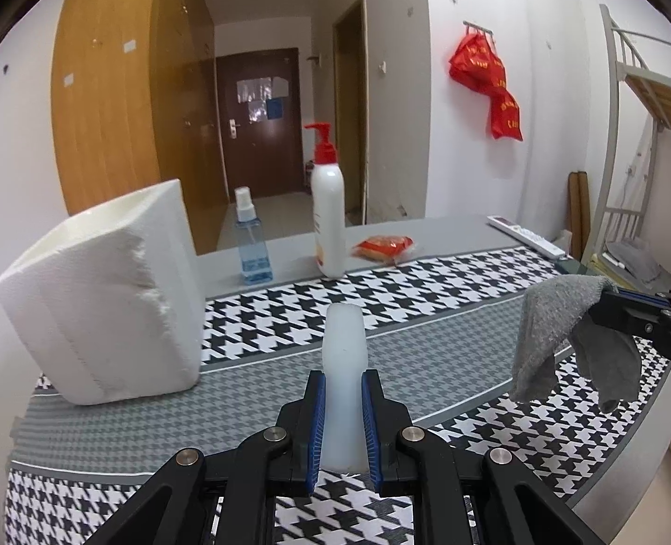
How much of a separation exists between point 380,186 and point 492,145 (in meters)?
0.827

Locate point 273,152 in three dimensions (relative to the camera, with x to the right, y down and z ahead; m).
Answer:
(-0.799, -1.575, 3.479)

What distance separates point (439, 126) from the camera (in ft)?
4.000

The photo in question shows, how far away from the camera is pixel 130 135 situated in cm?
95.1

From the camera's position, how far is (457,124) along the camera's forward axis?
4.028 feet

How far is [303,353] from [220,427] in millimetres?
106

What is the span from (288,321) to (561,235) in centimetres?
228.6

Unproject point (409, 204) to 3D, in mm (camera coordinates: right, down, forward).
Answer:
(419, -399, 1591)

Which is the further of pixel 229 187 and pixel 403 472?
pixel 229 187

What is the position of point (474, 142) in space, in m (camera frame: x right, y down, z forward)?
(0.727, -0.713, 1.297)

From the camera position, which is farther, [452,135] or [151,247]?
[452,135]

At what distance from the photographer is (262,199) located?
361.9 cm

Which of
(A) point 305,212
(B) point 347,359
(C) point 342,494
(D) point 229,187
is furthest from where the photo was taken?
(D) point 229,187

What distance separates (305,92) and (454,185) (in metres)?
2.773

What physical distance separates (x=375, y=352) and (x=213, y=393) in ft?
0.514

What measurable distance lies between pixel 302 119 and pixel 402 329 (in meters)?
3.725

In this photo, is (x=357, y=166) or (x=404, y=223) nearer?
(x=404, y=223)

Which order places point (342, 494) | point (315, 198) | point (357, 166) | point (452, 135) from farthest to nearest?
point (357, 166) → point (452, 135) → point (315, 198) → point (342, 494)

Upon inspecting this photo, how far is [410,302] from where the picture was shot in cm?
33.0

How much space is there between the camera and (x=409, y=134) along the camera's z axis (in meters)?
1.416

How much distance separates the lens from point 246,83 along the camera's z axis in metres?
2.934

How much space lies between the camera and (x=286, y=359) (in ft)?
0.857

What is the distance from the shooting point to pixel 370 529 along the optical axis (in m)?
0.124
